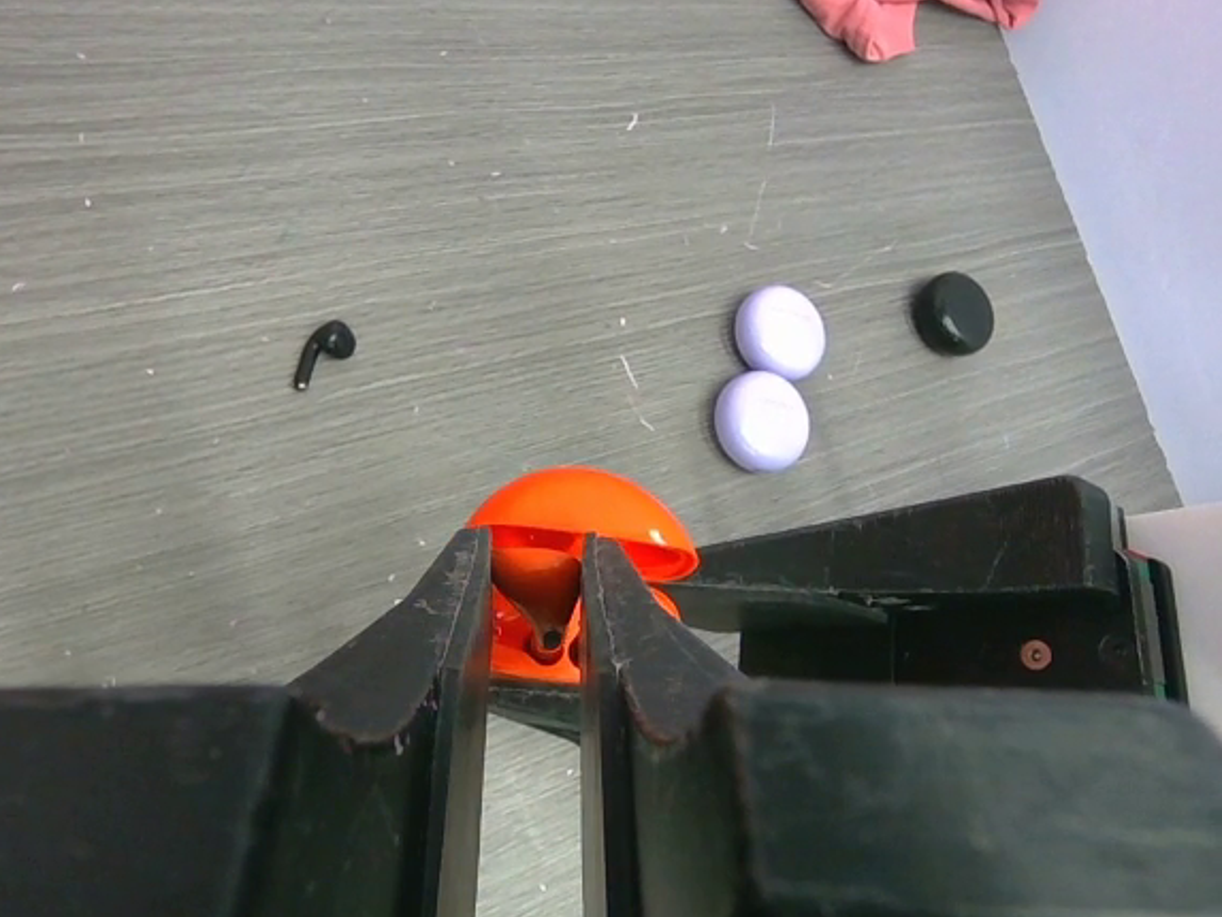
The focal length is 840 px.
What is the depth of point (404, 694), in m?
0.08
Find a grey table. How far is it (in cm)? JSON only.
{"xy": [180, 158], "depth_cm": 33.3}
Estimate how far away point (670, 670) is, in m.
0.09
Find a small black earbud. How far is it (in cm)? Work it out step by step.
Pixel: (338, 340)
Endpoints: (298, 368), (350, 331)
Span in pixels = sqrt((350 - 298)^2 + (368 - 331)^2) = 64 px
Physical span: about 2.5 cm
Distance from the camera = focal length * physical span / span in pixels = 840 * 2.5 / 64 = 32.8 cm
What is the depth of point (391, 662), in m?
0.09
